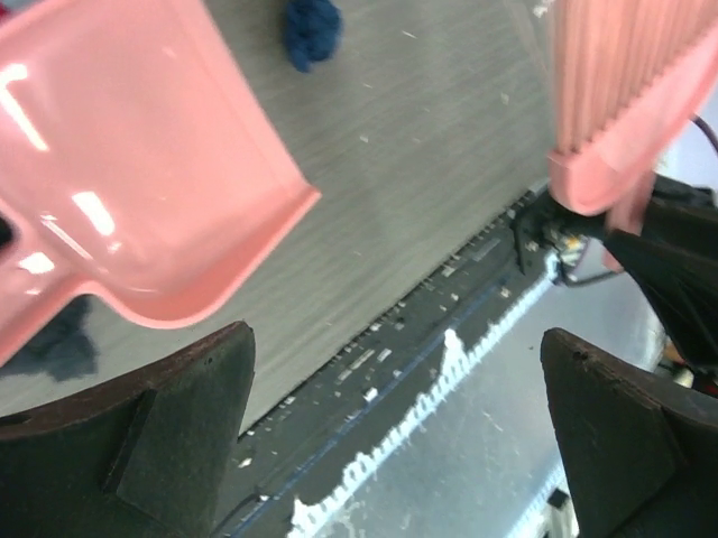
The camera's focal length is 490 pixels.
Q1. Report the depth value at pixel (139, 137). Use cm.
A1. Looks like 23.3 centimetres.

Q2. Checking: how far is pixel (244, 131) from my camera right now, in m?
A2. 0.264 metres or so.

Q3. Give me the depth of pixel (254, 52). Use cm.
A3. Approximately 25.8 centimetres.

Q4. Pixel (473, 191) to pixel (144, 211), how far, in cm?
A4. roughly 26.2 centimetres

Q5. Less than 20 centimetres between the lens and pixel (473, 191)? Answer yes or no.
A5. No.

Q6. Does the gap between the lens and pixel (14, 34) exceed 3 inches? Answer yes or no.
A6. Yes.

